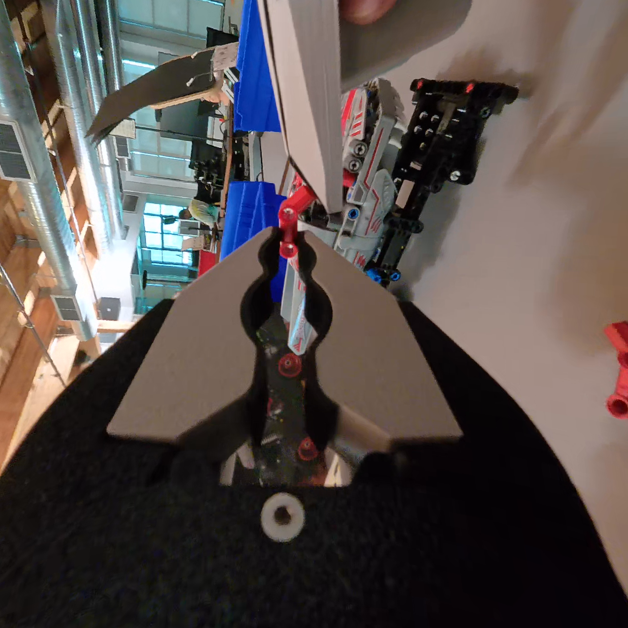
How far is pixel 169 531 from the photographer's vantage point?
0.051 meters

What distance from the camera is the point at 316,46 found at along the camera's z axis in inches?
3.45

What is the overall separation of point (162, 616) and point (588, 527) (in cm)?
6.0

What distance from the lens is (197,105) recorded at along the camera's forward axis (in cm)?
373.9

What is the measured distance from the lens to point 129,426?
6.6 cm

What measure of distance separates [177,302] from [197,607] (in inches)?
2.56

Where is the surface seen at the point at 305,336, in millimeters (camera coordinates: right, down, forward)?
(-7, 13, 244)

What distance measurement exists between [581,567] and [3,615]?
0.240 ft

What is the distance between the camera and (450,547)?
5.3 cm

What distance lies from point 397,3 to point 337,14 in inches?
0.92

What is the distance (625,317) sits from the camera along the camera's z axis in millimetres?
132

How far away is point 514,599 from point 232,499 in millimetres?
37

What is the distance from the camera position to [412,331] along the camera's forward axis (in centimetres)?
9.1

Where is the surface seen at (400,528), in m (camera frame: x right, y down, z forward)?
(0.011, 0.028, 0.054)

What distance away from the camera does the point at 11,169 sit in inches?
126.90

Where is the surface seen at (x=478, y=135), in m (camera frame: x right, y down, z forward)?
(0.087, -0.097, 0.190)

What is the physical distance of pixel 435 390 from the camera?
3.04 inches
